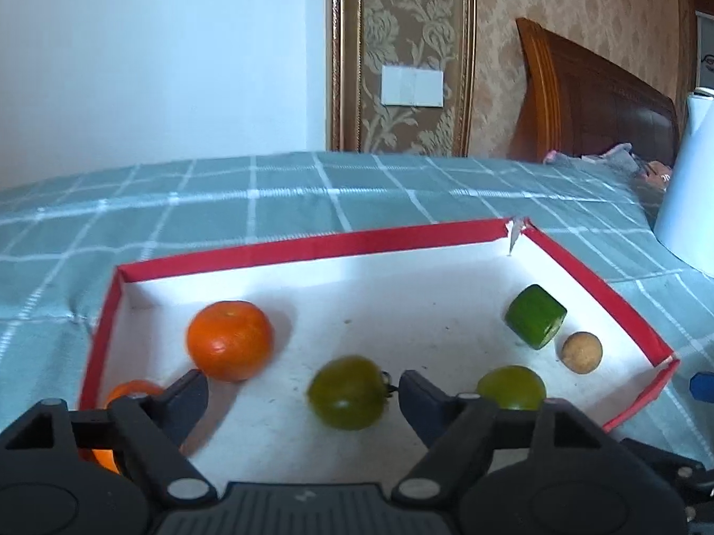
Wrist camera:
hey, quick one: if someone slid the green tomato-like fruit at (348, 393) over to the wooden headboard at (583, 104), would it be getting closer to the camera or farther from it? farther
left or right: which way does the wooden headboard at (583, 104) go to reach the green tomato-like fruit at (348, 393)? left
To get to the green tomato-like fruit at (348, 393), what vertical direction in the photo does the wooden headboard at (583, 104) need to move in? down
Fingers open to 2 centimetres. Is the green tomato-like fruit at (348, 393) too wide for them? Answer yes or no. yes
